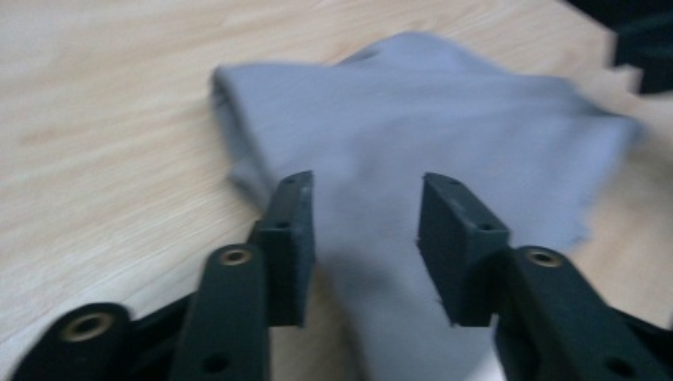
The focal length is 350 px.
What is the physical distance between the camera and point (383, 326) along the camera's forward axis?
123 mm

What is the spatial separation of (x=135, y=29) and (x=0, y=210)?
14.8cm

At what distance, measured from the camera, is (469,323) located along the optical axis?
79 mm

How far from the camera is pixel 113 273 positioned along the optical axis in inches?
5.82

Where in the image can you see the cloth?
(413, 151)

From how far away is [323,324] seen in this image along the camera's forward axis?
0.153 metres

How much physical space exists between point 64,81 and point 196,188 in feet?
0.360

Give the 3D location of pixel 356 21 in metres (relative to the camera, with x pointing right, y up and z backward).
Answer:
(0.017, 0.147, -0.298)

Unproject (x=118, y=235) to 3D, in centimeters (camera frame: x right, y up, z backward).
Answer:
(-10.0, -2.1, -15.7)

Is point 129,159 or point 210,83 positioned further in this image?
point 210,83

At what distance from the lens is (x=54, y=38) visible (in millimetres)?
218

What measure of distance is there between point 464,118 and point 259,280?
0.209 m

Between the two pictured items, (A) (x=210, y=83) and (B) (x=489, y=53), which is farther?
(B) (x=489, y=53)

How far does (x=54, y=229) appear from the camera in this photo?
15.4 cm

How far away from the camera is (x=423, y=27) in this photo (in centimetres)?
31.4

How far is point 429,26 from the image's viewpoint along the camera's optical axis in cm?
31.9

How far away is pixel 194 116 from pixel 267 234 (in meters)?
0.158

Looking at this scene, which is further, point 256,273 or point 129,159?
point 129,159
